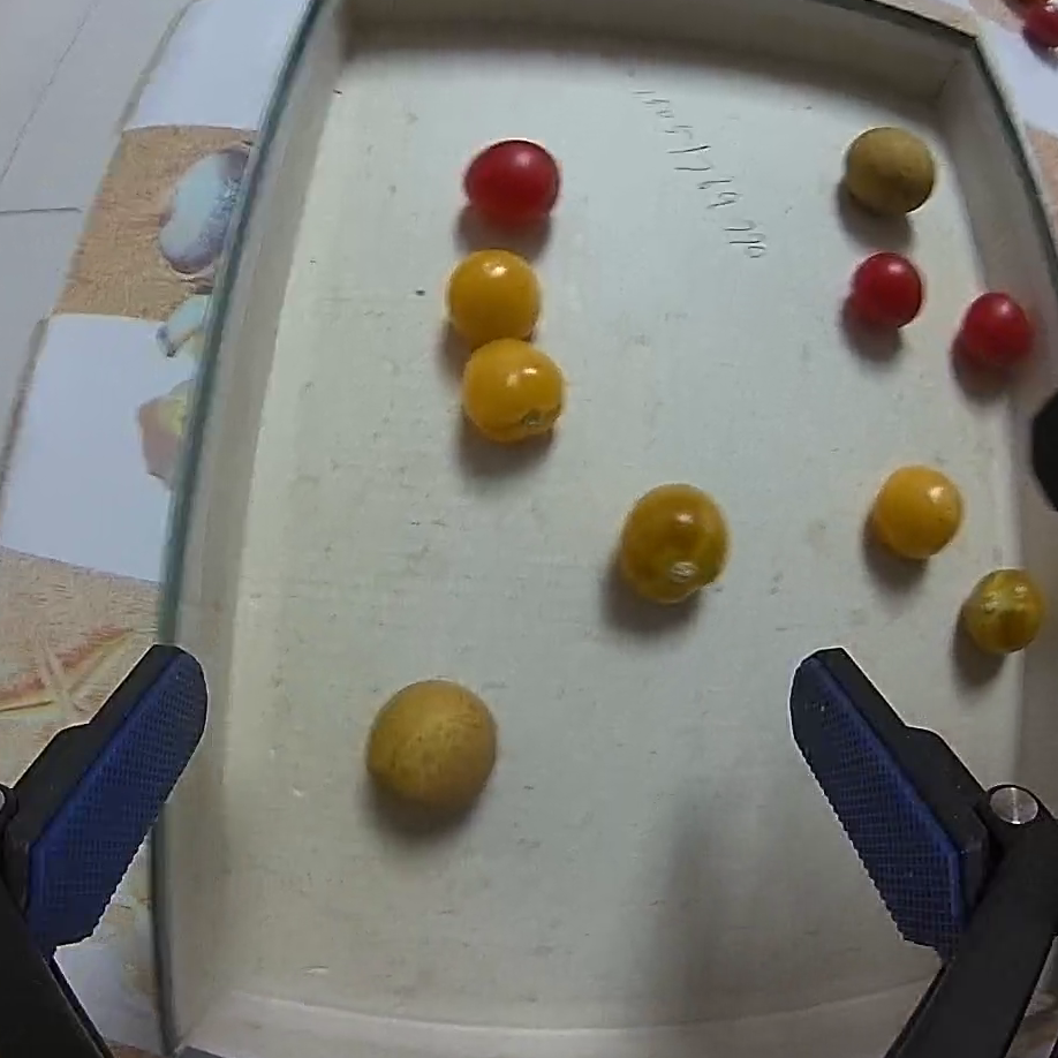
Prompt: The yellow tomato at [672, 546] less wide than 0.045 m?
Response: yes

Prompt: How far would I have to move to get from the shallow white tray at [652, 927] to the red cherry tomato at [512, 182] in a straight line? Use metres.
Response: 0.177 m

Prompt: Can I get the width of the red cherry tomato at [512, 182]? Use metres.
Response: 0.023 m

